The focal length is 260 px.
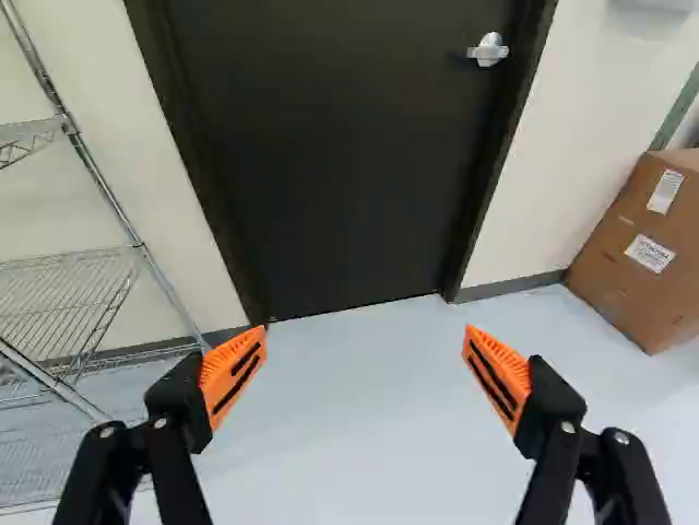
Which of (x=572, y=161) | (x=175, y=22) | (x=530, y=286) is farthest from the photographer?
(x=530, y=286)

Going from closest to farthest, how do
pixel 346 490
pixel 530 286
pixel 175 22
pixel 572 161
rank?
pixel 175 22, pixel 346 490, pixel 572 161, pixel 530 286

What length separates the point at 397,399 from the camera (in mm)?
946

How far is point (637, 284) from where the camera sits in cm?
110.5

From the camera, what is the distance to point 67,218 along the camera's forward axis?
725mm

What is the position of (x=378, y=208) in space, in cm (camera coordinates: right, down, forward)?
(7.2, -24.5, 98.8)

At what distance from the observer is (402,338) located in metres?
1.150

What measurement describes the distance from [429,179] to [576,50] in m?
0.535

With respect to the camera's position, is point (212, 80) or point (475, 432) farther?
point (475, 432)

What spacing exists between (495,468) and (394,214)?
0.906 metres

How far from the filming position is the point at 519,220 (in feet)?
3.639

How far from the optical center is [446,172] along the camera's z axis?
95.8 centimetres

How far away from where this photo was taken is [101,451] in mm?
90

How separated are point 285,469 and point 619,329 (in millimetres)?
1536

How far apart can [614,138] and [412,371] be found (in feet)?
3.839

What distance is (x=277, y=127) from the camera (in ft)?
2.457

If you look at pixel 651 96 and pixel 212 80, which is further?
pixel 651 96

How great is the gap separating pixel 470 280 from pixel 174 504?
134.3 cm

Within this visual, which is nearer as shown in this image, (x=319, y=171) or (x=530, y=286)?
(x=319, y=171)

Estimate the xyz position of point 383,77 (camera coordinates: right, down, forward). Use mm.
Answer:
(69, -550, 728)

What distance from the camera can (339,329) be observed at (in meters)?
1.181

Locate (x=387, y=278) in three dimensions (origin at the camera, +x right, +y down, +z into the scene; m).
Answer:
(0.131, 0.025, 1.229)

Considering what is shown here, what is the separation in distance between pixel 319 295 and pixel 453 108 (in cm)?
87.6
